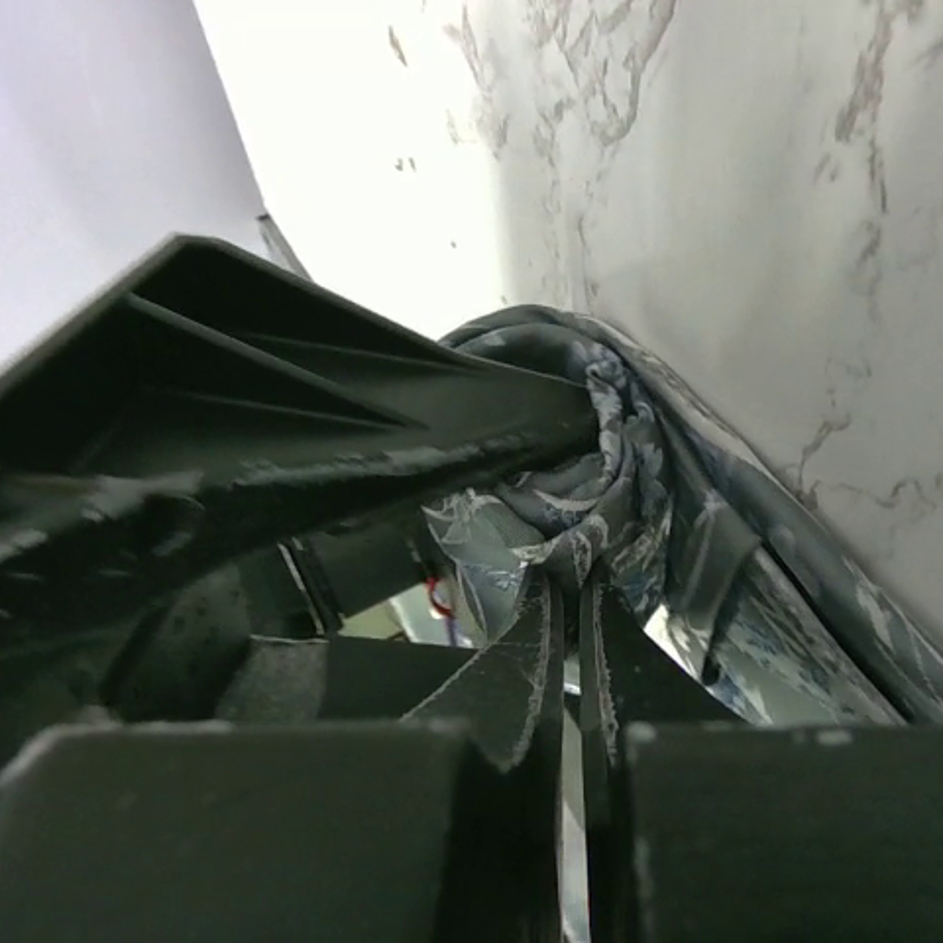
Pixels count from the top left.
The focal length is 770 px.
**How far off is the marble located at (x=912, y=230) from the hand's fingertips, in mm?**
89 millimetres

